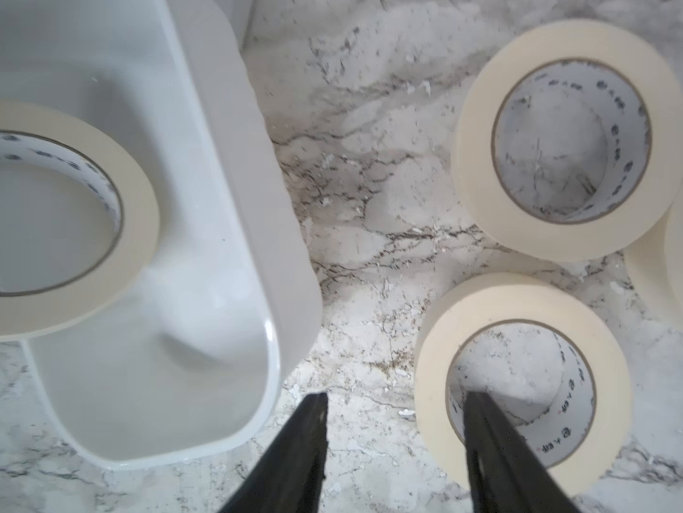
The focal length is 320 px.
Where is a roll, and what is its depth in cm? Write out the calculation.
Pixel: (586, 59)
Endpoints: (464, 102), (680, 179)
Size in the image = sqrt((680 - 464)**2 + (179 - 102)**2) = 229 px
Real size ~ 11.5 cm
Distance = focal length * real size / size in the image = 320 * 11.5 / 229 = 16.1 cm
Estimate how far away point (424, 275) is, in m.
0.212
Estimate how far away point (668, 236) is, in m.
0.164
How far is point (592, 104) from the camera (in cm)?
19.4
